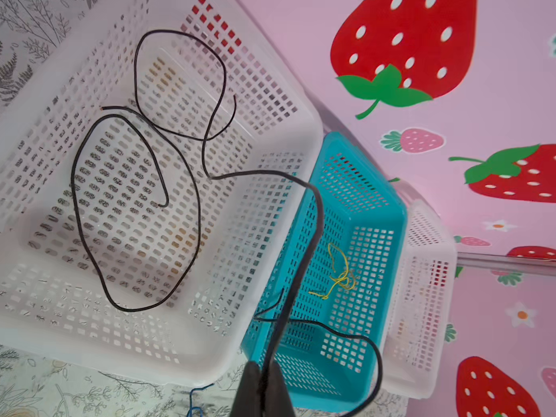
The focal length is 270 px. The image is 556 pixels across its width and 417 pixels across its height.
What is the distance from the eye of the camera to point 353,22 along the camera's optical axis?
0.338 meters

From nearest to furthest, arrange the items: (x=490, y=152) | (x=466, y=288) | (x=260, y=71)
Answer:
(x=260, y=71)
(x=490, y=152)
(x=466, y=288)

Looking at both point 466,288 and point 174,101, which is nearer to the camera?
point 174,101

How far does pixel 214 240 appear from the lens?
375mm

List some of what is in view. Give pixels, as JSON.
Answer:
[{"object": "black cable", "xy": [322, 214]}]

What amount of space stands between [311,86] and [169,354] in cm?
40.1

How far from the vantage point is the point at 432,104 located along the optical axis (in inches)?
16.12

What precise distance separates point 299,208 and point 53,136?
0.264 metres

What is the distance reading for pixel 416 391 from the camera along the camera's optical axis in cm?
55.0

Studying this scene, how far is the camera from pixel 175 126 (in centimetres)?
35.0

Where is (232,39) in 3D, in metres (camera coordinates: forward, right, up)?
(0.320, -0.055, 0.183)

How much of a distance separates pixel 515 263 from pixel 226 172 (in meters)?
0.822

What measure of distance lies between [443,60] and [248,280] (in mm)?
345

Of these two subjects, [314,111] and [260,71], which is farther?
[314,111]

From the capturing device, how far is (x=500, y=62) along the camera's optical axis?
332 millimetres

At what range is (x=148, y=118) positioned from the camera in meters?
0.324

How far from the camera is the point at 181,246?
0.348 meters

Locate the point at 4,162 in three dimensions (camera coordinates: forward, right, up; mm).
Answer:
(184, -197, 32)
